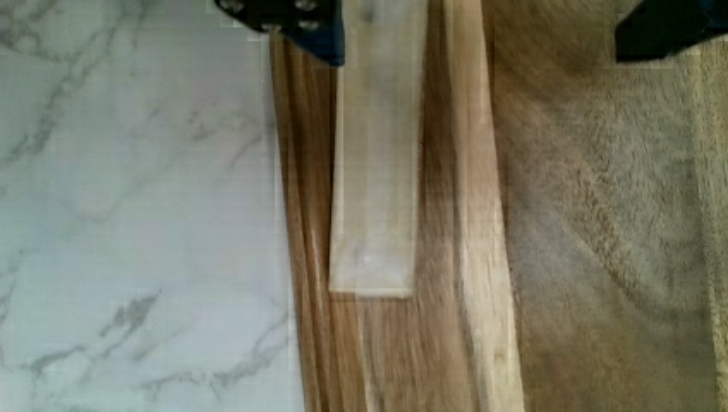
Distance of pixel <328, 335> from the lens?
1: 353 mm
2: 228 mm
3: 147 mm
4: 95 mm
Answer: 2
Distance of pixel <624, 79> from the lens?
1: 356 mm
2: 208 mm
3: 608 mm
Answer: 2
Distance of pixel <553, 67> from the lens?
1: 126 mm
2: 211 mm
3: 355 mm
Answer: 2
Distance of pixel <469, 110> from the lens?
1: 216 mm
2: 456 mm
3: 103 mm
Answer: 1
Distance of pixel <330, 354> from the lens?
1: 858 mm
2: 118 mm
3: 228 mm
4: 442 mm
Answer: 3
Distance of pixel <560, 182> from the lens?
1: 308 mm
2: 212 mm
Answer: 2
